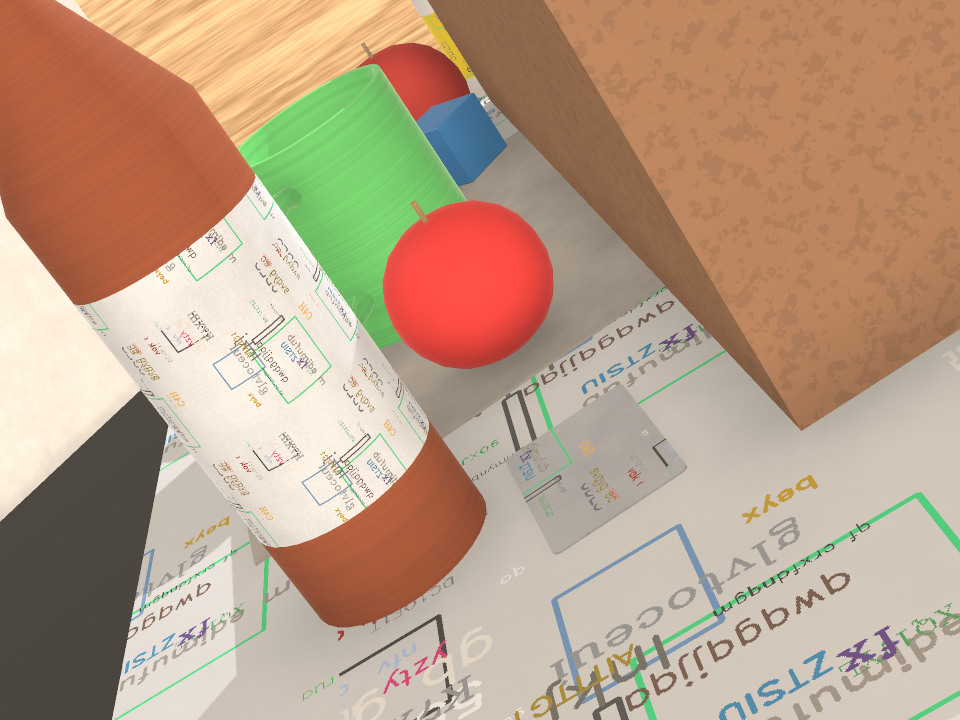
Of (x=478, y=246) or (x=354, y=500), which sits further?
(x=478, y=246)

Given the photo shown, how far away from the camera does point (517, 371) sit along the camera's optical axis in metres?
0.683

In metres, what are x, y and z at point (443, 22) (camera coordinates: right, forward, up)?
(-0.023, 1.032, 0.216)

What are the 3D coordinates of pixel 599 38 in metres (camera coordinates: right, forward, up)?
(0.035, 0.468, 0.093)

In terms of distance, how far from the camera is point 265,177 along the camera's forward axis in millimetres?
760

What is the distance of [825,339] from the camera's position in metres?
0.512

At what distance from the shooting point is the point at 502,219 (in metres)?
0.677

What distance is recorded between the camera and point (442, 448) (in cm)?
58.7

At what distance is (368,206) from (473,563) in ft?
0.809

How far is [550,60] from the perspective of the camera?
0.548m

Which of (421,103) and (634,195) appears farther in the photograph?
(421,103)

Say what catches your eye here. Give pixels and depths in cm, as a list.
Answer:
- card (593, 468): 57.6 cm

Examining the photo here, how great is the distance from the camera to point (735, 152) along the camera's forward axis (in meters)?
0.486

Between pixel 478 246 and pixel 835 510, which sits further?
pixel 478 246

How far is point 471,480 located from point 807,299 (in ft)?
0.521

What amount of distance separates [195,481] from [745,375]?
1.077 feet

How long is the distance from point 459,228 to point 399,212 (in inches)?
4.11

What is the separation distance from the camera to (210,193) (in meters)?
0.522
